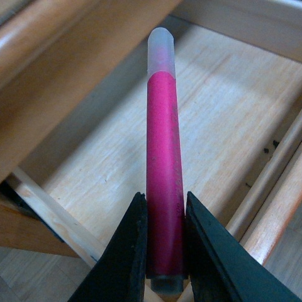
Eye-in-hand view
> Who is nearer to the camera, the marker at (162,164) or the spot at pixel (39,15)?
That would be the marker at (162,164).
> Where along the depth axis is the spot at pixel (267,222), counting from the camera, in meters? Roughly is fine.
0.15 meters.
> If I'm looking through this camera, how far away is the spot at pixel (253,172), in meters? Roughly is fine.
Depth: 0.28 meters.
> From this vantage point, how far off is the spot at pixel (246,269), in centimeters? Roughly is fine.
Estimated at 6 centimeters.
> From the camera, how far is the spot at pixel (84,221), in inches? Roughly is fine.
About 11 inches.
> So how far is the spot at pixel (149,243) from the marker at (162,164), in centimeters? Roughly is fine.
I'd say 3 centimeters.
